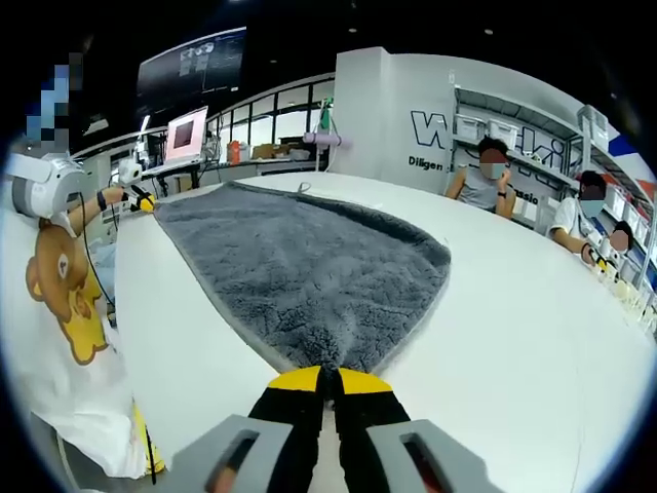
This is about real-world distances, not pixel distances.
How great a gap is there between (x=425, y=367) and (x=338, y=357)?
69 millimetres

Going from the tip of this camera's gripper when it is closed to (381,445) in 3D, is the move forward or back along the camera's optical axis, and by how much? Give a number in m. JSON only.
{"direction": "back", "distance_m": 0.082}

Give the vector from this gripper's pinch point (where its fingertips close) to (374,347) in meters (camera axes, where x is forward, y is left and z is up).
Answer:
(0.017, -0.020, -0.004)

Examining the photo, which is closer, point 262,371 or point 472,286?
point 262,371

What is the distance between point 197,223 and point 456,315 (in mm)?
446

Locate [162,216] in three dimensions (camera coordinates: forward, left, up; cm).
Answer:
(42.7, 43.4, 12.6)

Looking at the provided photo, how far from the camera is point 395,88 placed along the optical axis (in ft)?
7.628

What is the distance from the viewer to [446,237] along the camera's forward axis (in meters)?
0.385

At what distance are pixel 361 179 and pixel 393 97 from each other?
2.564 metres

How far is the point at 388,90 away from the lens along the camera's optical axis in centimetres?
235.5

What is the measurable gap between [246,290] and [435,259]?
0.240 metres

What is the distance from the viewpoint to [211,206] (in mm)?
463

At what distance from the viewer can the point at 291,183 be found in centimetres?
82.8

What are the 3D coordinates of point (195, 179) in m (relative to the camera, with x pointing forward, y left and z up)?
(0.885, 0.686, 0.435)

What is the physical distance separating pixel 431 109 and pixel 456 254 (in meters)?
3.178

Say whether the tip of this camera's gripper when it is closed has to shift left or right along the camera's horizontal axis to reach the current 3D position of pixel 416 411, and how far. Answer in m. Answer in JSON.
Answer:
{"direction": "right", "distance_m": 0.043}

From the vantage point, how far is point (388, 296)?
198mm

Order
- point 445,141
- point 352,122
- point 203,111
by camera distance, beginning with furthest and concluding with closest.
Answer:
point 352,122 > point 445,141 > point 203,111

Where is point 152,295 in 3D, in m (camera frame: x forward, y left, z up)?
(0.183, 0.203, -0.035)

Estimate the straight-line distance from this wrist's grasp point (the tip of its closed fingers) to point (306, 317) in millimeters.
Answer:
51

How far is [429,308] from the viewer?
0.191 meters

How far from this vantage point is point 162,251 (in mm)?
275

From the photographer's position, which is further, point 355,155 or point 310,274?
point 355,155

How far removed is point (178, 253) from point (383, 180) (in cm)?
326.8

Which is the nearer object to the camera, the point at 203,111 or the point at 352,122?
the point at 203,111

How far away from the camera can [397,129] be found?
2.662 meters

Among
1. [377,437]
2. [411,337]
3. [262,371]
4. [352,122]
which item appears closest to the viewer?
[377,437]
